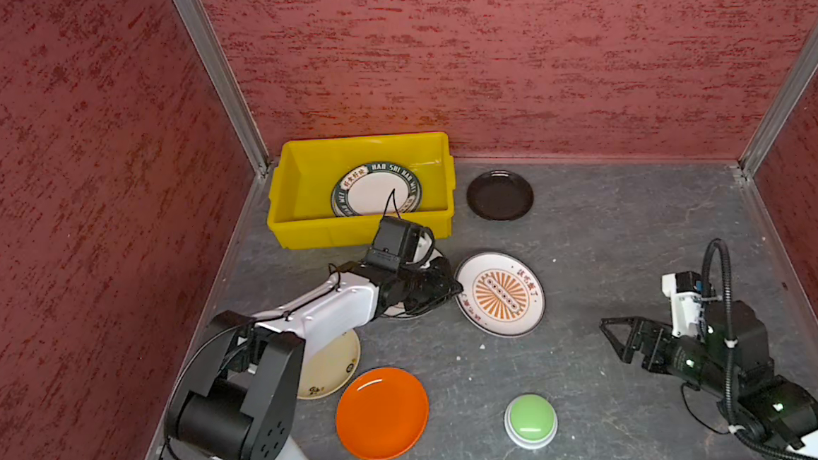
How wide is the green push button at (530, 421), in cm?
9.1
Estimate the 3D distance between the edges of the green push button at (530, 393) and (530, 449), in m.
0.086
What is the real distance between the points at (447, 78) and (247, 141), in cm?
50.6
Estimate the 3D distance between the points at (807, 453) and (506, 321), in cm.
50.1
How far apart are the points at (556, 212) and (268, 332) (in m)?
0.760
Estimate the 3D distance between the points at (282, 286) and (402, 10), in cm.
59.1
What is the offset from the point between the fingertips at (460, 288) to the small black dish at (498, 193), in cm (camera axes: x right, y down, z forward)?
7.6, -17.9, 24.1
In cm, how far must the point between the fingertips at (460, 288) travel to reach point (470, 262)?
6.0
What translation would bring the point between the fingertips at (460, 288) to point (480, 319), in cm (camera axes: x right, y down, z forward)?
3.7, 5.2, -2.0
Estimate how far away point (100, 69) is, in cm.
75.7
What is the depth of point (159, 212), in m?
0.894
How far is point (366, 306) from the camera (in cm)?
64.6
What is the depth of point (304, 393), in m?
0.868
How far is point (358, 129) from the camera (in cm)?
121.3
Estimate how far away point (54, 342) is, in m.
0.669
